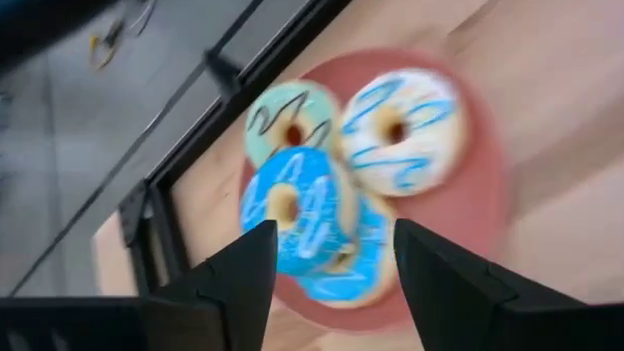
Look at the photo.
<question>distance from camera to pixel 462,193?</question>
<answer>20.8 cm.</answer>
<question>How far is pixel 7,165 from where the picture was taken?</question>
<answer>311.1 cm.</answer>
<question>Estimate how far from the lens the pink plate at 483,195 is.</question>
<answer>19.8 cm.</answer>
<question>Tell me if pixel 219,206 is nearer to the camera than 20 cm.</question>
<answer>No.</answer>
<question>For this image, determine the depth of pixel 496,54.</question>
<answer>22.5 cm.</answer>
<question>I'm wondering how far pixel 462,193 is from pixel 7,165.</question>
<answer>415.4 cm.</answer>
